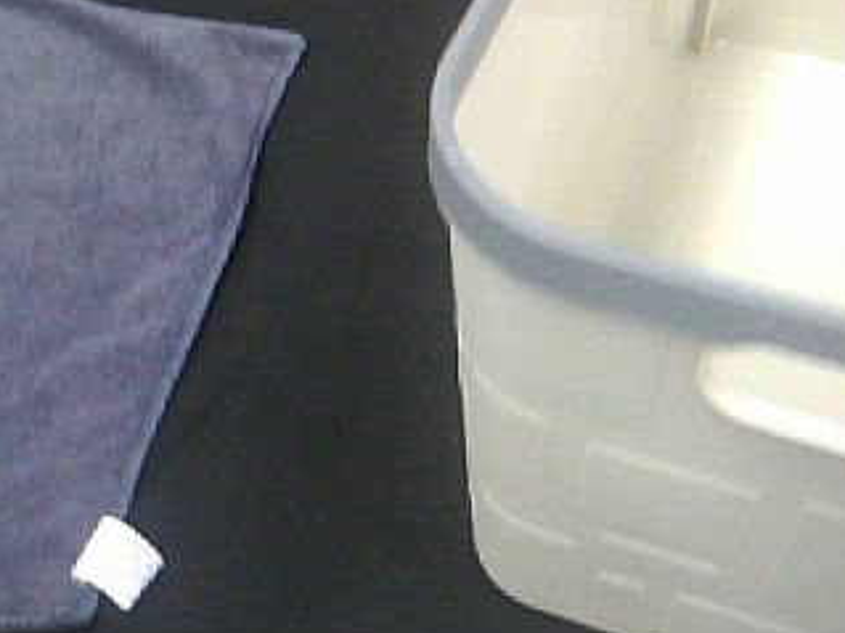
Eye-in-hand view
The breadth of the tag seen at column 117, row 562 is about 2.6 centimeters.
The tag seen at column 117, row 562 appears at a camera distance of 46.7 centimeters.
